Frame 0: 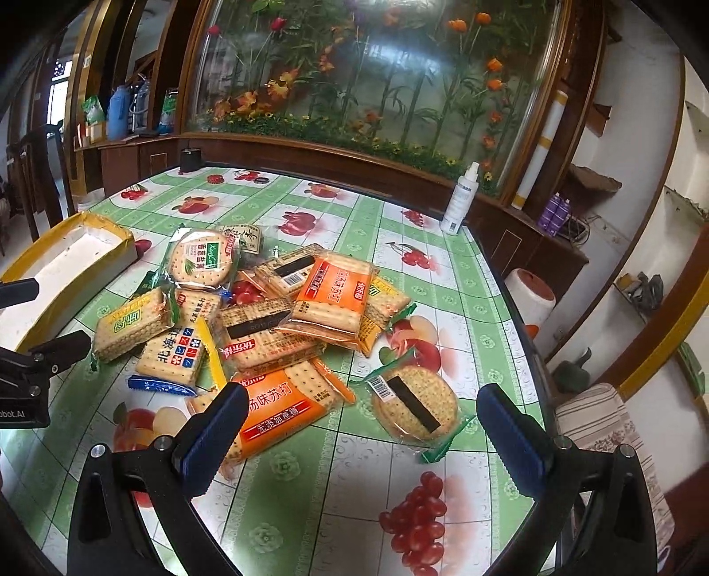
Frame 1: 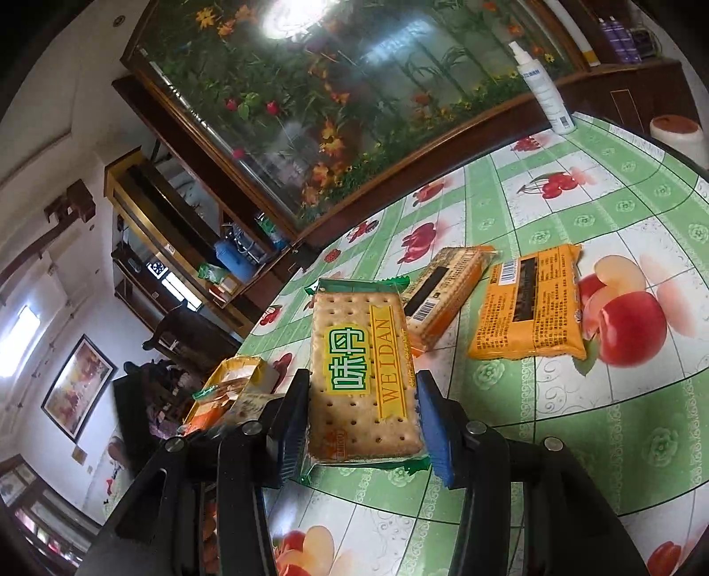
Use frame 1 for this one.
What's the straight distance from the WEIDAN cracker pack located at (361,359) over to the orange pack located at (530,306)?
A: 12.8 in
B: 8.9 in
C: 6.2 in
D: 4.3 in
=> D
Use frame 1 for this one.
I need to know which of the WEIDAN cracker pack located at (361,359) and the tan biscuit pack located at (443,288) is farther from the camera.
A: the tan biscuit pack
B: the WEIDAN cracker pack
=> A
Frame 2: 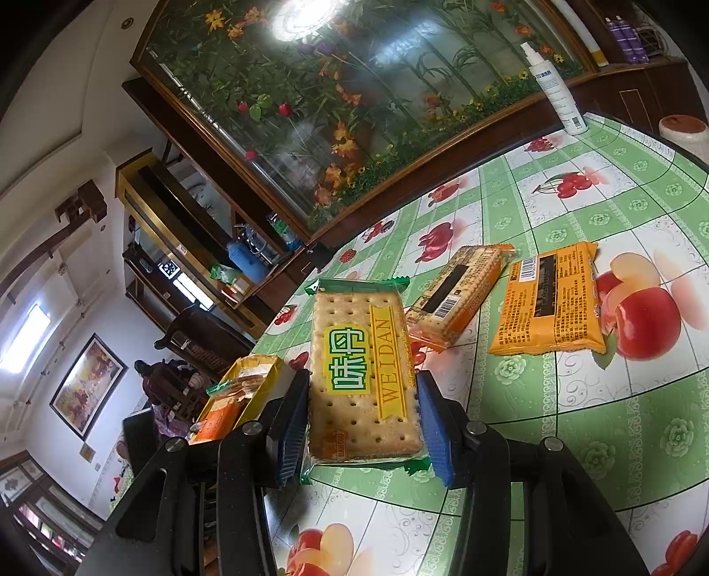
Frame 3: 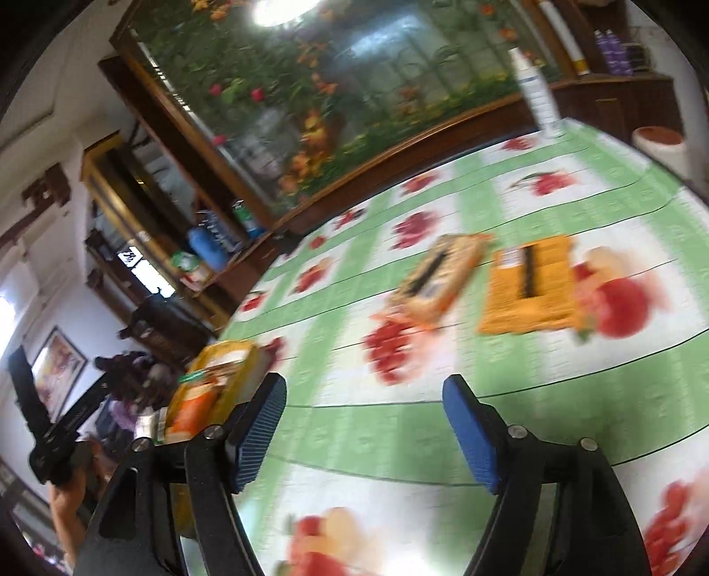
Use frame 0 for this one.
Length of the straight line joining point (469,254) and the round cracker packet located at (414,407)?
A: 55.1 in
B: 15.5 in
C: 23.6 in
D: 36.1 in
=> B
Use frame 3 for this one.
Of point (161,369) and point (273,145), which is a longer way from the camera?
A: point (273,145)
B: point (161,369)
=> B
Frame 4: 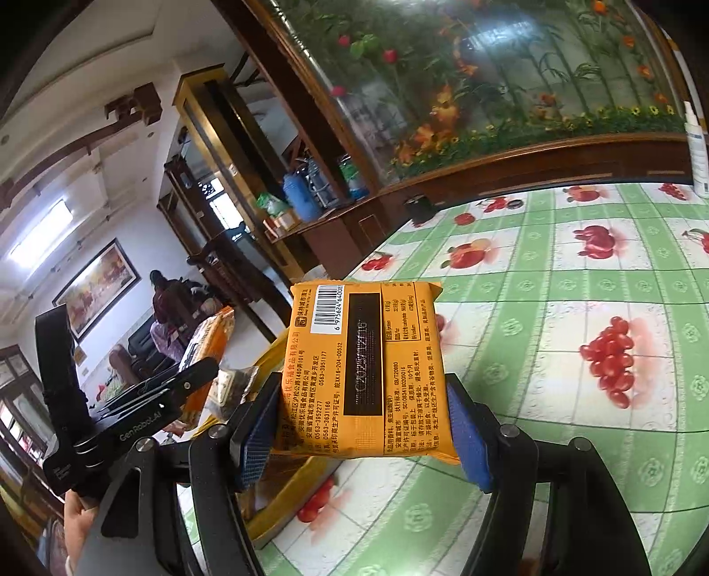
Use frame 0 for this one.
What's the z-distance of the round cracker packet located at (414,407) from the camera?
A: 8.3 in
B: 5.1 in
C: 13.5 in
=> A
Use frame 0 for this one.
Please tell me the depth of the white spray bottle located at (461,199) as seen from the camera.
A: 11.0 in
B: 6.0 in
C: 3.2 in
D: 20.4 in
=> D
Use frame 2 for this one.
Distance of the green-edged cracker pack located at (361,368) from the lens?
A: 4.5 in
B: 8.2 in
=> A
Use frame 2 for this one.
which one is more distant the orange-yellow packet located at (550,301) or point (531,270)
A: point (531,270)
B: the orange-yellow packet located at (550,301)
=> A
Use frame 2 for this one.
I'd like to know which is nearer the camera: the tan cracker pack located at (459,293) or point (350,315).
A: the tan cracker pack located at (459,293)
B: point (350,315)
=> B
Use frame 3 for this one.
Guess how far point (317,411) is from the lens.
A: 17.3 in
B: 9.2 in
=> B
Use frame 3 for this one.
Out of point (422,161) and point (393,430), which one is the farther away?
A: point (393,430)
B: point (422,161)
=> B
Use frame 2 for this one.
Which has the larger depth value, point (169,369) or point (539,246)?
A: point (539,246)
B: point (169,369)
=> B
